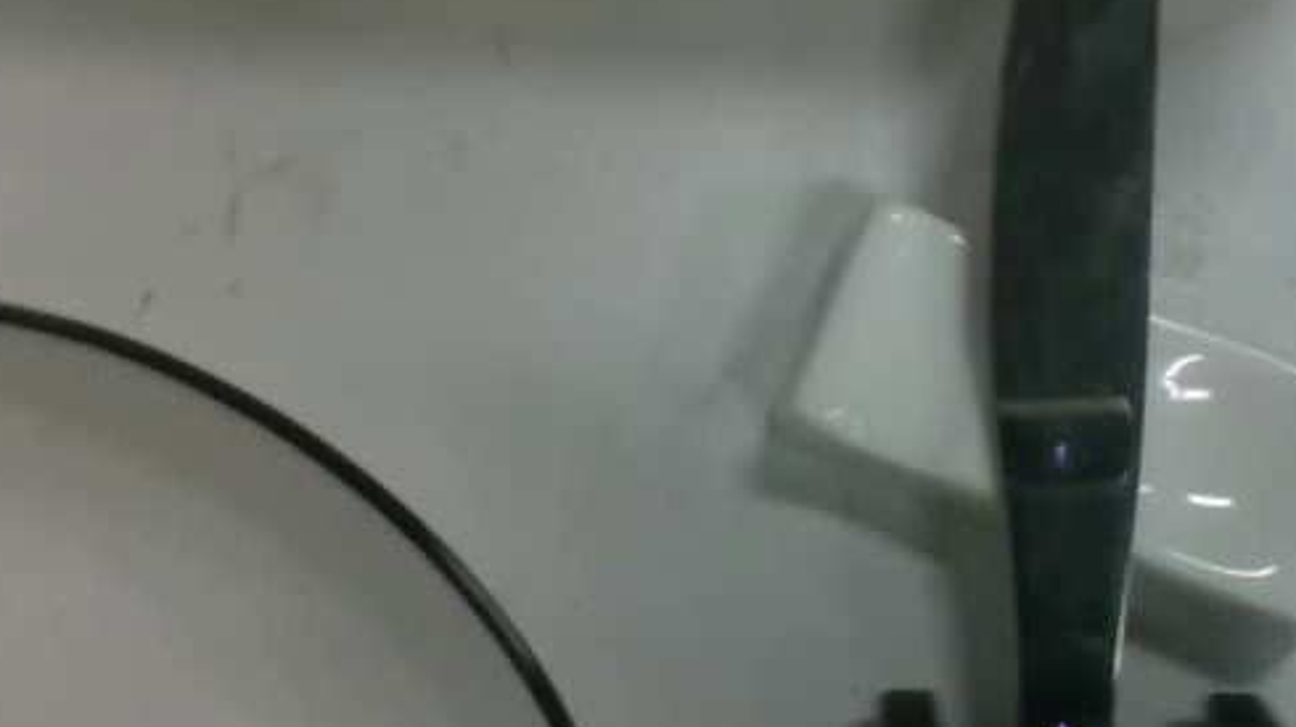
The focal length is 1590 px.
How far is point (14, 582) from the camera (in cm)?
20.1
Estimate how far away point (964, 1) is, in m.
0.211
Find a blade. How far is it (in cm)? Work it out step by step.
Location: (1075, 157)
Opposite edges: (997, 410), (1140, 415)
Apparent size = √((1140 − 997)² + (415 − 410)²) = 143 px
Real size ≈ 1.6 cm
Distance = focal length × real size / apparent size = 1590 × 1.6 / 143 = 17.8 cm
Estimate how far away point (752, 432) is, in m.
0.204
